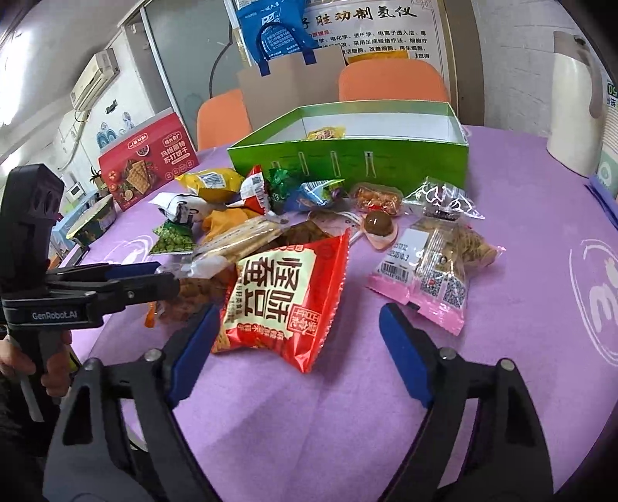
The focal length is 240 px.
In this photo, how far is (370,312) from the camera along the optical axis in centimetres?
14.7

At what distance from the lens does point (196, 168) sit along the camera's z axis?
19.72 inches

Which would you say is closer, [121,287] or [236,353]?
[121,287]

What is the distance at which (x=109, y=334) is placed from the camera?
0.598 ft

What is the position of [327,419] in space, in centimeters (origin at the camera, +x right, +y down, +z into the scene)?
(1.6, 9.6, 10.2)

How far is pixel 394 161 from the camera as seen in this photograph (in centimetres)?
19.4

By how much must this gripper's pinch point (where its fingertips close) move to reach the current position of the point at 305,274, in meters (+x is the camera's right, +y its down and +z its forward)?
(0.003, -0.019, 0.003)

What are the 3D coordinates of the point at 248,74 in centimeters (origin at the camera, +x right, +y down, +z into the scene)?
(-19.2, -64.9, 73.4)

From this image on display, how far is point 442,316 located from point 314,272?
7.5cm

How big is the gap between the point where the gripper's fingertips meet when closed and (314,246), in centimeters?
3.7

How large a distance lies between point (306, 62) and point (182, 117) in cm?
101.7

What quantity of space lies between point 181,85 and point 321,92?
0.995 metres

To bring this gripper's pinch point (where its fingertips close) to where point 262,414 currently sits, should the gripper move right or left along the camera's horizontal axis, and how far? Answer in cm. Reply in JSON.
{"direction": "left", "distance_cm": 2.2}

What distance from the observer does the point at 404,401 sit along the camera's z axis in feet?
0.322

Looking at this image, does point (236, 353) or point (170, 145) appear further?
point (170, 145)

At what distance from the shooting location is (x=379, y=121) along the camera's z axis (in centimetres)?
35.0

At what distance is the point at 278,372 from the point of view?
5.18 inches

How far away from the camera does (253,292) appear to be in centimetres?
14.6

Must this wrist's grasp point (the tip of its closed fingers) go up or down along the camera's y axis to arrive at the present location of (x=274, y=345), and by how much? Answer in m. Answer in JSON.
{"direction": "down", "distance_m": 0.021}

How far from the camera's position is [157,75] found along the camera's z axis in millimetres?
1082

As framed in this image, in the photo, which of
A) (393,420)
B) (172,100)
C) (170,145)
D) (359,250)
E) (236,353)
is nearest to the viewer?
(393,420)

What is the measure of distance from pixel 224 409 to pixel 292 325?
0.074m

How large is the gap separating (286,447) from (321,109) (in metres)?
0.462

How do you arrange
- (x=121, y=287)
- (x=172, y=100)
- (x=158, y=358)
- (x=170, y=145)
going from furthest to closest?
(x=172, y=100) → (x=170, y=145) → (x=121, y=287) → (x=158, y=358)

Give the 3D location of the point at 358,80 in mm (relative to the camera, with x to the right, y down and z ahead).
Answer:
(185, -500, 588)

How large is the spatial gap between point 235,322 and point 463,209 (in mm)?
179

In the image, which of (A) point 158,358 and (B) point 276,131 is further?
(B) point 276,131
